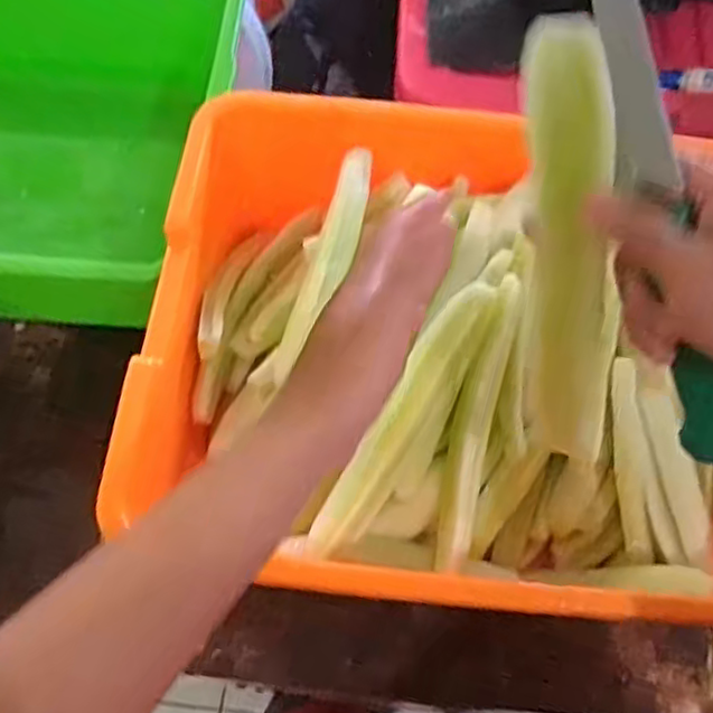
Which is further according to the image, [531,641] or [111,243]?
[111,243]

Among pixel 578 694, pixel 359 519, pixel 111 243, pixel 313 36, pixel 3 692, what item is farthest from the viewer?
pixel 313 36

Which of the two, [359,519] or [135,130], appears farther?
[135,130]

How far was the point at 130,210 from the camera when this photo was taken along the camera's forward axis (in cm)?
70.8

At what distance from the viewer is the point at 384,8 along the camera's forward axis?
86.2cm

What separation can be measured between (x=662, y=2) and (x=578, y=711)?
72.5 cm

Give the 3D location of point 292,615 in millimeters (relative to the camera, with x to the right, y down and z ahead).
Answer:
(-47, 197, 546)

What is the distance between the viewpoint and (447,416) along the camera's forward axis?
0.496 m

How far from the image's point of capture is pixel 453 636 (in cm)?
54.6

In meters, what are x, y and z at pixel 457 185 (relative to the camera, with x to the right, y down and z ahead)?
(0.079, -0.130, 0.575)

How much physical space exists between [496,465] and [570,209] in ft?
0.725

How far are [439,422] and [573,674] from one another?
0.735 feet

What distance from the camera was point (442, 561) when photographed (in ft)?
1.549

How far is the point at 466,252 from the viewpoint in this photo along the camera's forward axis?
0.526m

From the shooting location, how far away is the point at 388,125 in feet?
1.870

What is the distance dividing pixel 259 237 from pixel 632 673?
17.45 inches

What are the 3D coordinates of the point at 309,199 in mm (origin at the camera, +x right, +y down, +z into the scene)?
(-37, -128, 623)

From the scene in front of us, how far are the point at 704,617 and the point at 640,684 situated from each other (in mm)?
160

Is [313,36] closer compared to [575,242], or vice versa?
[575,242]

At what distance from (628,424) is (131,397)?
0.335 meters

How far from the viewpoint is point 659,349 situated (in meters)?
0.326

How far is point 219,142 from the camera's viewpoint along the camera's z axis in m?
0.549

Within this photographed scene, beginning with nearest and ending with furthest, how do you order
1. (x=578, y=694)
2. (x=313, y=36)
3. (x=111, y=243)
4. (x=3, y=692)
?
(x=3, y=692)
(x=578, y=694)
(x=111, y=243)
(x=313, y=36)
